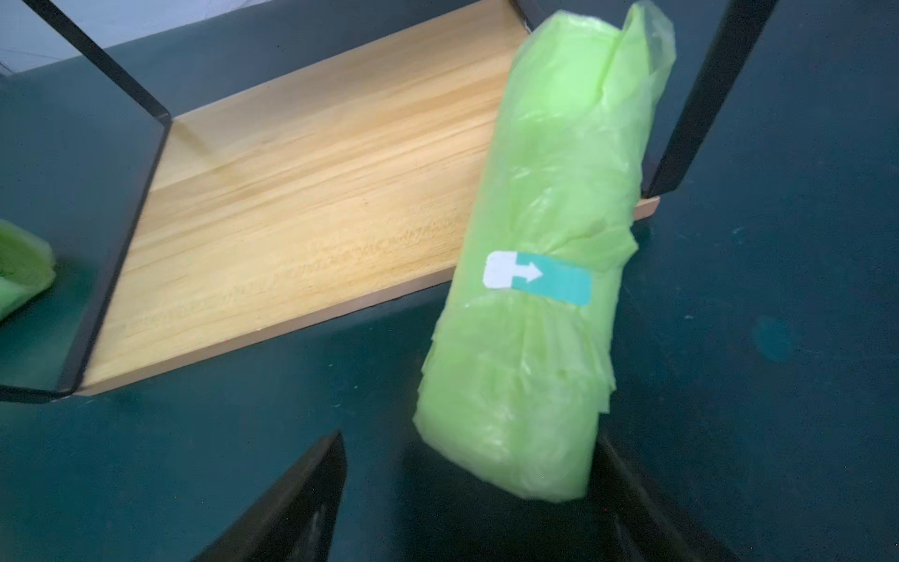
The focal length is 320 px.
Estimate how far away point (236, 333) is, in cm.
15.4
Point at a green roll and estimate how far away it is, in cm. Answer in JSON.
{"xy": [516, 387], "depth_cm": 7.6}
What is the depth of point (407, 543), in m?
0.11
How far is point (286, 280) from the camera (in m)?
0.16
